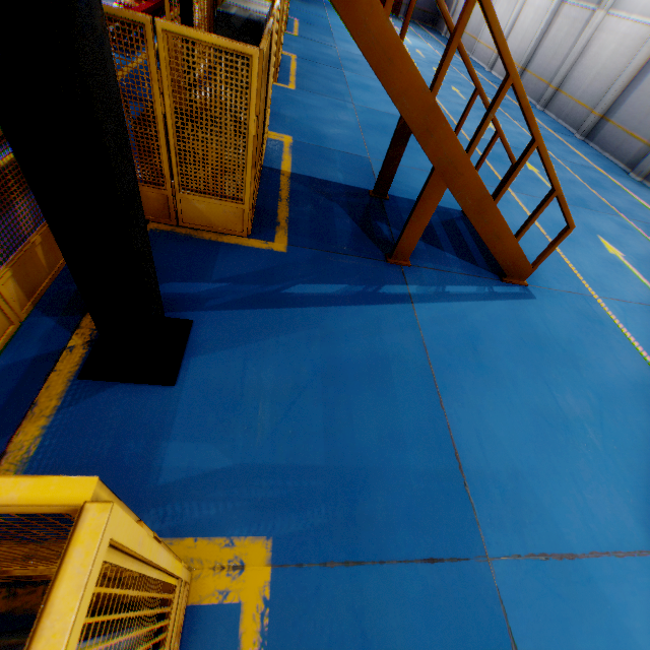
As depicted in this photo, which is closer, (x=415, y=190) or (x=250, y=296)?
(x=250, y=296)

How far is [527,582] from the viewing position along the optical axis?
281 cm

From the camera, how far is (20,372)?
2.93 meters

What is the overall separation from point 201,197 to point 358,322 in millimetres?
2704

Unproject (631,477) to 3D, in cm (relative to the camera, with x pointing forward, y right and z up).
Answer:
(377, 355, -177)

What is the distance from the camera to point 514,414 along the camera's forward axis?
395 cm

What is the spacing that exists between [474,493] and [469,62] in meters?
6.13

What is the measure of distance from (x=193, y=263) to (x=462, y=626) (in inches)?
180

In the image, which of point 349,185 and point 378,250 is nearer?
point 378,250

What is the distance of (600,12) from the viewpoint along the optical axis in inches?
592

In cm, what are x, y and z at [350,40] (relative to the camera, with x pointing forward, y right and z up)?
(1791, 143, 1570)

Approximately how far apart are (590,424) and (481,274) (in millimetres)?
2777

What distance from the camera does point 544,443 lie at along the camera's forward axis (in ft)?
12.4

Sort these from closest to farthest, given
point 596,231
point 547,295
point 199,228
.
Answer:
point 199,228 < point 547,295 < point 596,231

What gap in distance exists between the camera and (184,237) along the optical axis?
4.58 metres

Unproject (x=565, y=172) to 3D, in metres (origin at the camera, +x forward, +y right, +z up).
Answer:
(11.23, 8.30, 5.28)

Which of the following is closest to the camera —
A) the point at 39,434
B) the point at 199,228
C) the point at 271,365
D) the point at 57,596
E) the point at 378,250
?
the point at 57,596

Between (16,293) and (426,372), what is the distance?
4417 millimetres

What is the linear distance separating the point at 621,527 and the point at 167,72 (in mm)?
6637

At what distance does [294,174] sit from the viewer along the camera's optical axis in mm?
6527

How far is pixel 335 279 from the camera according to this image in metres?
4.77

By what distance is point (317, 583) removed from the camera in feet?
8.11

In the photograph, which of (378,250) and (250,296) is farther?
(378,250)
